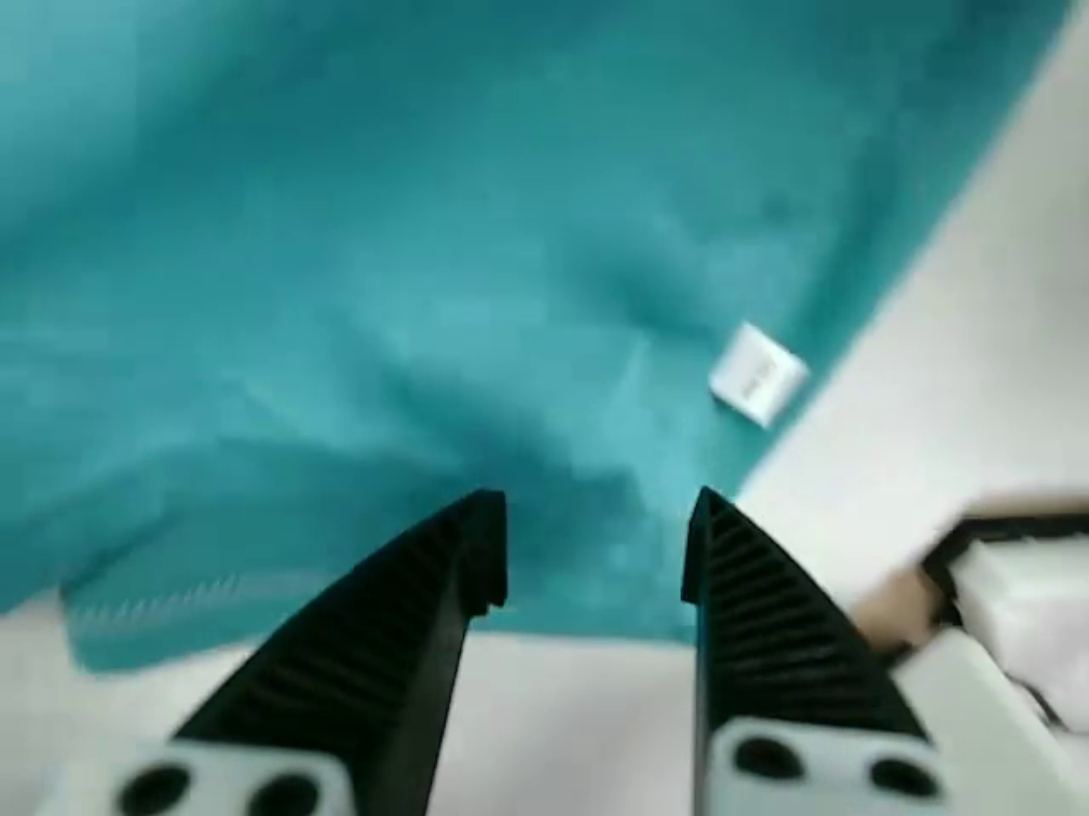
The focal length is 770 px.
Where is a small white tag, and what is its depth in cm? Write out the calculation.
Pixel: (758, 374)
Edge pixels: (733, 410), (778, 343)
Apparent span = √((778 - 733)² + (410 - 343)²) = 81 px
True span ≈ 1.7 cm
Distance = focal length × true span / apparent span = 770 × 1.7 / 81 = 16.2 cm
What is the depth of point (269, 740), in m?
0.08
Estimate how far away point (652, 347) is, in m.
0.16
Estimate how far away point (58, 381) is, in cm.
13.6
